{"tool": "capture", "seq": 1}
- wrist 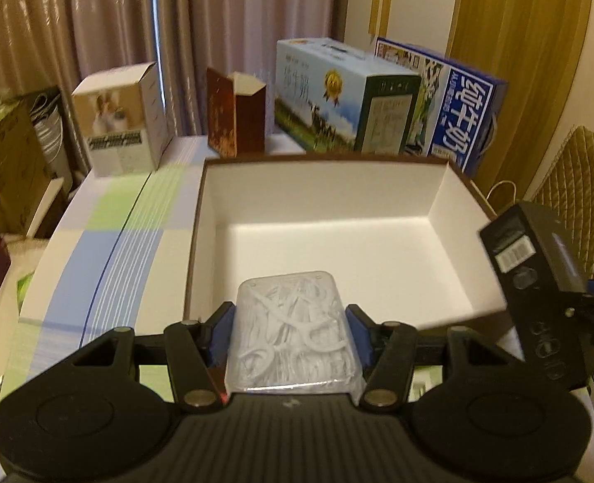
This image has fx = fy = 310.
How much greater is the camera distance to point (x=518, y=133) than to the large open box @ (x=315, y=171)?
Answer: Around 28.9 cm, I think.
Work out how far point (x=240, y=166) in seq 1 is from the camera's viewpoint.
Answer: 36.5 cm, roughly.
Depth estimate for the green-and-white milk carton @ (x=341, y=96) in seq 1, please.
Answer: The camera is 43.5 cm from the green-and-white milk carton @ (x=341, y=96) in seq 1.
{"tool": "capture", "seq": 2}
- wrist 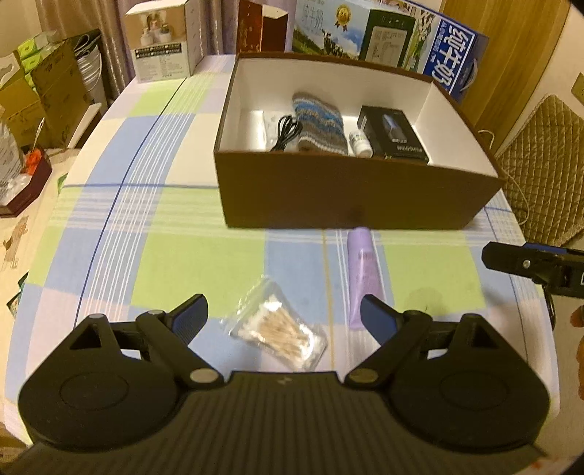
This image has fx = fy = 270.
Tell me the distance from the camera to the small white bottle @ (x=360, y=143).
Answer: 38.3 cm from the camera.
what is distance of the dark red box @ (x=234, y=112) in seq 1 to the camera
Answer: I'd say 45.5 cm.
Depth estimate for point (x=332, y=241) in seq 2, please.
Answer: Point (x=332, y=241) in seq 2 sits about 32.1 cm away.
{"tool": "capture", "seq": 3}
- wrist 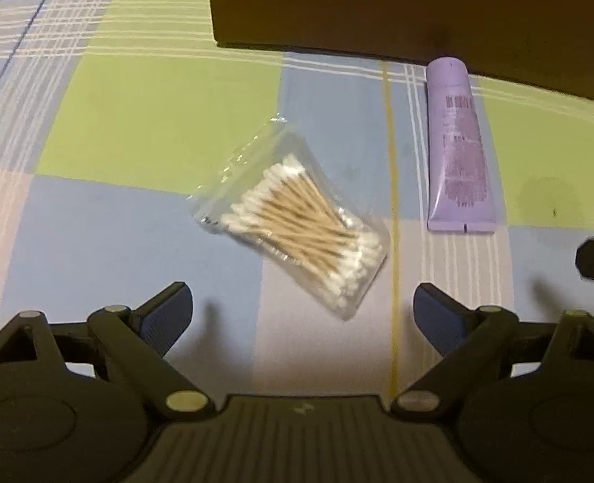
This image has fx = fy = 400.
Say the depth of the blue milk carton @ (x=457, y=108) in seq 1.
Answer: It's roughly 47.3 cm from the lens.
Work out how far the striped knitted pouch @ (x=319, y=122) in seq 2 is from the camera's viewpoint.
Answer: 37.8 cm from the camera.
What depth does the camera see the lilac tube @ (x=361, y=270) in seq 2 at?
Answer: Maybe 27.8 cm.
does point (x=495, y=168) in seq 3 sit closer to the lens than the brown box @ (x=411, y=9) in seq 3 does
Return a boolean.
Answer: False
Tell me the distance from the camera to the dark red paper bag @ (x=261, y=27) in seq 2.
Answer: It's about 41.8 cm away.
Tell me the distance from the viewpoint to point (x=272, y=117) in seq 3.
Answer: Around 22.6 cm.
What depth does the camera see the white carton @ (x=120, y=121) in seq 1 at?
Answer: Depth: 42.5 cm.
